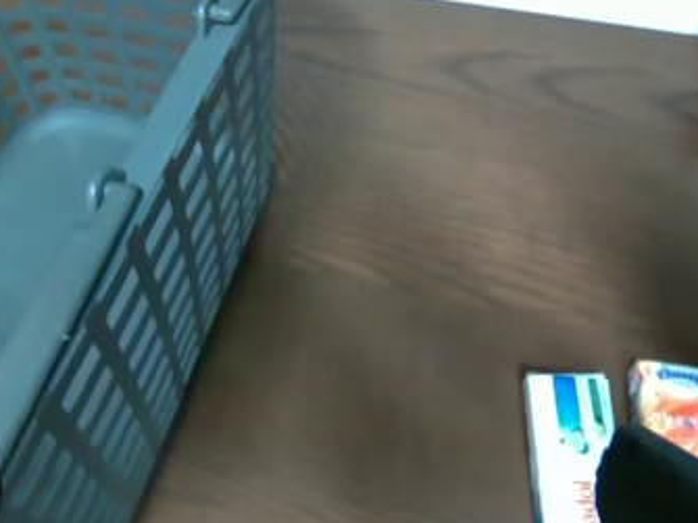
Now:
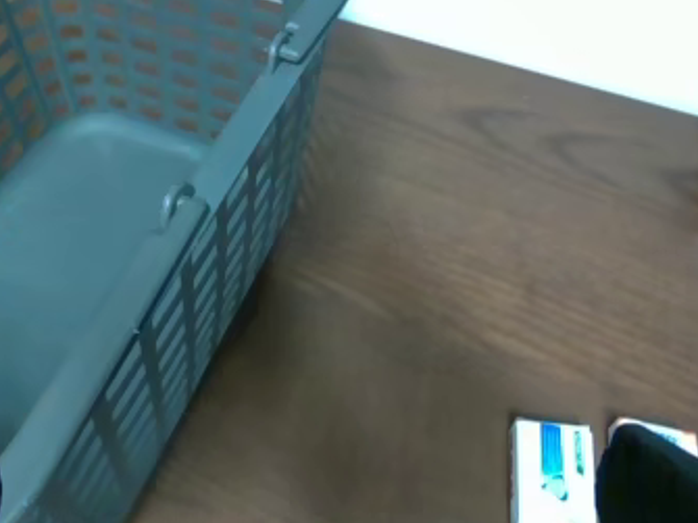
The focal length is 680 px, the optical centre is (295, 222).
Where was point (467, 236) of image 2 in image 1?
[459, 189]
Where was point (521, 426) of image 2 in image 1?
[533, 380]
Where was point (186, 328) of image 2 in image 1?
[157, 321]
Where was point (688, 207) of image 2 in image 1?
[689, 130]
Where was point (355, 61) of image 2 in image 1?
[325, 22]
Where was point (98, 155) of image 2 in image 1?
[67, 152]
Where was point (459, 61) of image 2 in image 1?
[434, 9]
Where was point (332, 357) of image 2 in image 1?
[330, 332]
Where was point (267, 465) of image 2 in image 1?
[273, 451]
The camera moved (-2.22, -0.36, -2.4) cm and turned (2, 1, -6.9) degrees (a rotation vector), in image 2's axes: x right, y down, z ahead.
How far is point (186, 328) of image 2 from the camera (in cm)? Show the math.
In image 1: (157, 321)
Lens distortion: small
With the camera's turn undone = (157, 321) rotated by (-2, -1, 6.9) degrees = (131, 328)
Parallax in x = 131 - 186 = -55 px
Pixels from centre = 131 - 295 = -164 px
Depth = (focal length × move right - pixels from centre × move ahead) / parallax = (680 × (-2.22) - (-164) × (-2.4)) / (-55) = (-1509.6 - 393.6) / (-55) = -1903.2 / (-55) = 34.6 cm
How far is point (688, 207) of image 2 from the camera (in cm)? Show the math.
In image 1: (689, 130)
Lens distortion: small
With the camera's turn undone = (689, 130) rotated by (-2, -1, 6.9) degrees = (679, 201)
Parallax in x = 679 - 688 = -9 px, too small to triangulate
Depth ≈ 61.6 cm
